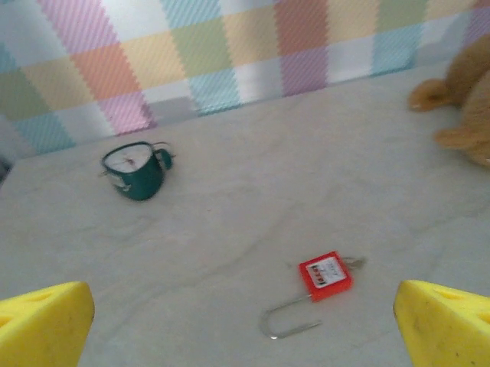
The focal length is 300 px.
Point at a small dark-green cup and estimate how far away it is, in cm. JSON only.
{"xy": [132, 170], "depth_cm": 43.7}
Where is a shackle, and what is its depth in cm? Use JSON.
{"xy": [265, 319], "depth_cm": 31.4}
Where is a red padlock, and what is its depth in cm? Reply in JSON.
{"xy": [325, 277], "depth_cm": 31.2}
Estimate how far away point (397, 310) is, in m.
0.09
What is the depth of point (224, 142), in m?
0.53
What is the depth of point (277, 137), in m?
0.51
